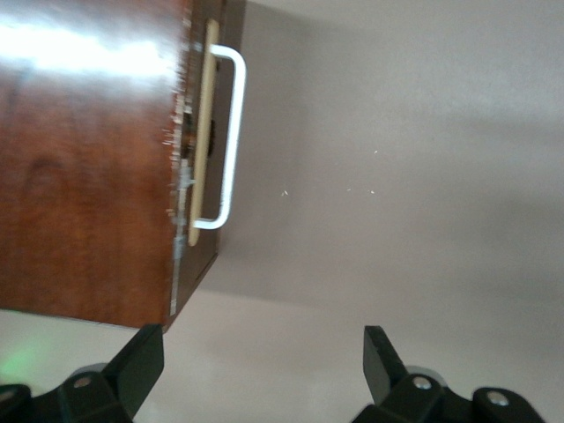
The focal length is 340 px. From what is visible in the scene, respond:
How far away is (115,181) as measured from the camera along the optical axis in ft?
0.884

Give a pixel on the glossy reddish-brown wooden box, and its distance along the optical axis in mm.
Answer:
(87, 166), 268 mm

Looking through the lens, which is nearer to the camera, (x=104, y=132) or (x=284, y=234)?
(x=104, y=132)

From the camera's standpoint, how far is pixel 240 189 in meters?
0.484

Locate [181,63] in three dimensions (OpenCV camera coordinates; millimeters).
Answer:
(-75, -110, 247)

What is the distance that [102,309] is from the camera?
0.295 m

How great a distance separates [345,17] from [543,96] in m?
0.278

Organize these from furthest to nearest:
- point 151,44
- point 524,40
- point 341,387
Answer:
point 341,387, point 524,40, point 151,44

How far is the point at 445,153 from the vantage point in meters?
0.462

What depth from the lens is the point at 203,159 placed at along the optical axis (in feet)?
1.028

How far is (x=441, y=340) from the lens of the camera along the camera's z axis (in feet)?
1.709

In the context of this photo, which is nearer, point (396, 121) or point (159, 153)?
point (159, 153)

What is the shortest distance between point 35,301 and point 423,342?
502 mm

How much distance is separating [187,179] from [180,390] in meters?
0.434

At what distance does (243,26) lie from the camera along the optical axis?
1.441 ft

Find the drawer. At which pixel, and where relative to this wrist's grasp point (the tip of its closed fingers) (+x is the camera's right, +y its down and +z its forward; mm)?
(204, 132), offset (-60, -135, 138)

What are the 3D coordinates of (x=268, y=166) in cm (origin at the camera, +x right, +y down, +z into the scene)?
(-2.3, -6.8, 47.6)

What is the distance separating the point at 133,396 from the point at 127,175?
0.618ft

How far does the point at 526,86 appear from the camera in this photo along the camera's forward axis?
440mm
